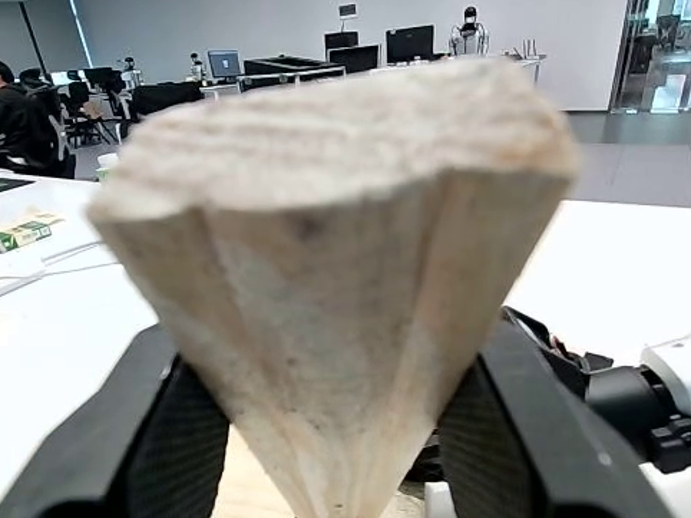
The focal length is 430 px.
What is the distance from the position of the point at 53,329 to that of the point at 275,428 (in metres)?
0.500

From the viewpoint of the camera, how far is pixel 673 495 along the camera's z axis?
0.804ft

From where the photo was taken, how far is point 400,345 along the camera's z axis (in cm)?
6.0

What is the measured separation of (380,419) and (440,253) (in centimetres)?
3.5

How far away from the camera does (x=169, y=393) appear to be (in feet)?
0.197

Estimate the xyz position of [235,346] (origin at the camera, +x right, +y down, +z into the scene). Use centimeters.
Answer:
(-1.6, 1.2, 6.0)

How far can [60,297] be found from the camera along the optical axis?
538mm

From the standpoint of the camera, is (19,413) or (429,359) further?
(19,413)

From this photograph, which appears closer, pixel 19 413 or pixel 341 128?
pixel 341 128

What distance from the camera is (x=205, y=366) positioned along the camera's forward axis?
2.54 inches

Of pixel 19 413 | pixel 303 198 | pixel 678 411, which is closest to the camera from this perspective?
pixel 303 198

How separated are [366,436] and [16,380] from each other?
44.6 cm

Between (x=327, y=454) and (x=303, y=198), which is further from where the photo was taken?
(x=327, y=454)

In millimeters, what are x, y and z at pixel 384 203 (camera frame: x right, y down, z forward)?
(4, -6, 45)

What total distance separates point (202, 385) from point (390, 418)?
0.105 ft

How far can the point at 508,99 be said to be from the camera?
5.0 cm

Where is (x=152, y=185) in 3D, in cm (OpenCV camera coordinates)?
(-2.2, -0.8, 4.9)

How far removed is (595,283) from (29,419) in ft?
1.777

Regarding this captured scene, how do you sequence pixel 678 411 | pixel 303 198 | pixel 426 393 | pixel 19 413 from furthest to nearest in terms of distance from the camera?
1. pixel 19 413
2. pixel 678 411
3. pixel 426 393
4. pixel 303 198

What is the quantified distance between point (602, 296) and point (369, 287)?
18.26 inches

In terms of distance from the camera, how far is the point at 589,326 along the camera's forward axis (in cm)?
39.6

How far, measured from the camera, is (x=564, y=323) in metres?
0.403

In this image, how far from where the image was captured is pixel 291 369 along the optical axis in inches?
2.42
